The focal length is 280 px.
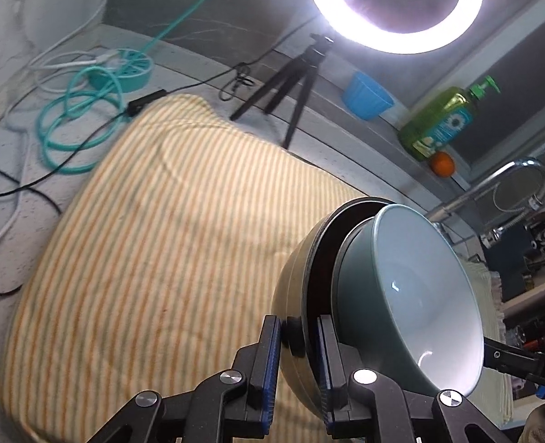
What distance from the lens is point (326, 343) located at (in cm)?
9.0

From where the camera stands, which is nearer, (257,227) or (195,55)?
(257,227)

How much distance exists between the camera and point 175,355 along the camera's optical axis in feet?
0.662

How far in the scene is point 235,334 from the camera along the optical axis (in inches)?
9.31

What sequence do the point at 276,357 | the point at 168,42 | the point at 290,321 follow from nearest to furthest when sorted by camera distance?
the point at 276,357 < the point at 290,321 < the point at 168,42

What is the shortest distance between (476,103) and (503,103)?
0.734ft

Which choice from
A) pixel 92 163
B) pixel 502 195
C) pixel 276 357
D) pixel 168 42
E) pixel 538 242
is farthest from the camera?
pixel 502 195

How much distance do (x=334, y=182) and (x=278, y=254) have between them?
0.203 m

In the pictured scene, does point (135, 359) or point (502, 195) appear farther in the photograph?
point (502, 195)

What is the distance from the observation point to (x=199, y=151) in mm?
336

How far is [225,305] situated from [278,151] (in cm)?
25.9

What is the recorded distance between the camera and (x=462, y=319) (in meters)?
0.128

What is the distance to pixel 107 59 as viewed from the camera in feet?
1.022

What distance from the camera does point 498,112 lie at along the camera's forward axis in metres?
0.571

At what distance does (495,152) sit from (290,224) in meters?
0.809

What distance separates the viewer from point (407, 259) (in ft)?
0.449

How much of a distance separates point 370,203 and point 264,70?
436 mm

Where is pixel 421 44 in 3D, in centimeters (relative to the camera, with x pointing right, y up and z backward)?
(21.4, 28.0, -32.0)

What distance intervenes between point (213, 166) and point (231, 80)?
0.833 feet

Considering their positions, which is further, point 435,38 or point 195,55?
point 195,55

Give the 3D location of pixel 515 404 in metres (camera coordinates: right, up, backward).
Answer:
(0.617, -0.456, -0.389)

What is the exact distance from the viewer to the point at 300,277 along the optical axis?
11.3 cm

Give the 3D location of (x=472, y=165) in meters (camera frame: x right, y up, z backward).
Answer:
(0.657, 0.208, -0.750)
